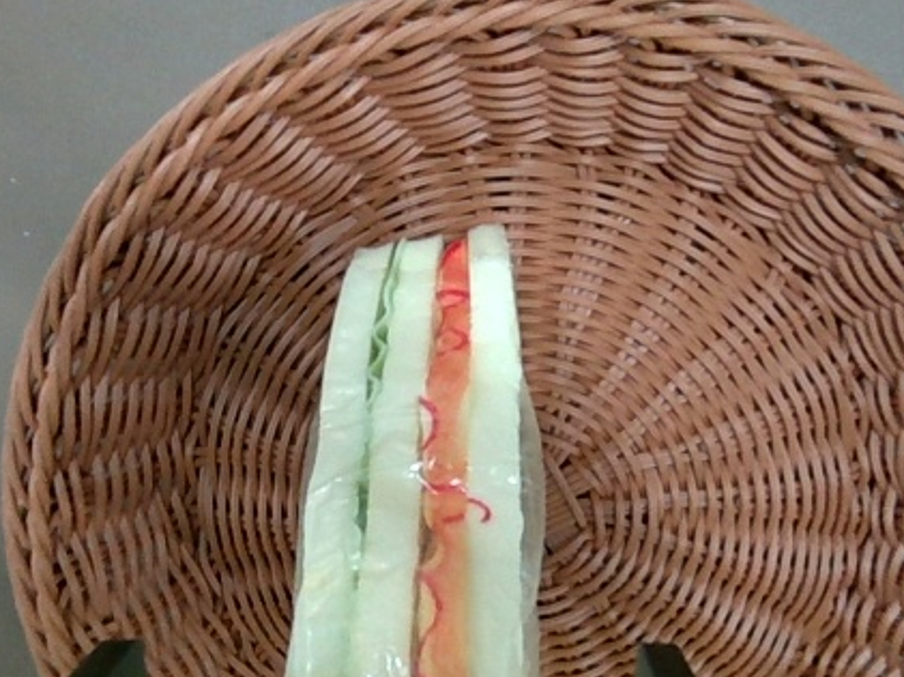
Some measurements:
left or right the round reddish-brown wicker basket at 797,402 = right
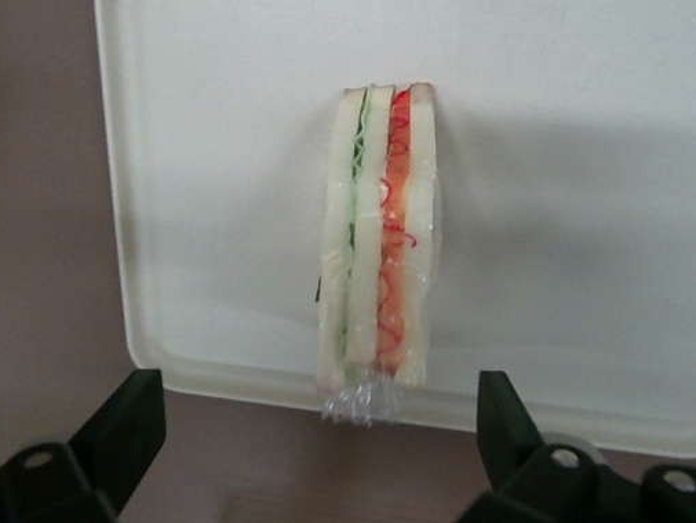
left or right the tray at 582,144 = right
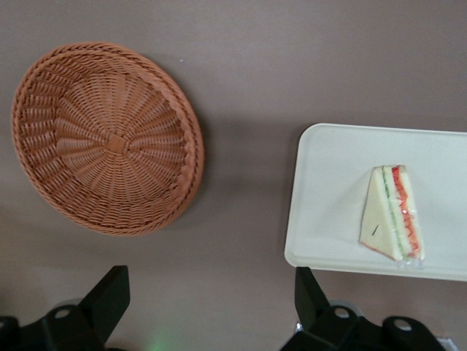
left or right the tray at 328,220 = right
